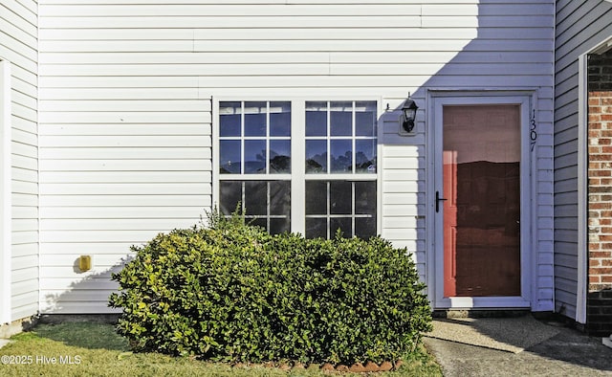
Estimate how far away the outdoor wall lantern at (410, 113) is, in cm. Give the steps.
Edges: (410, 93), (403, 129)
Physical size ≈ 36.1 cm
Size in pixels = √((410 − 403)² + (129 − 93)²) = 37 px
Focal length ≈ 570 px
Depth = focal length × physical size ÷ size in pixels = 570 × 36.1 ÷ 37 = 556.1 cm
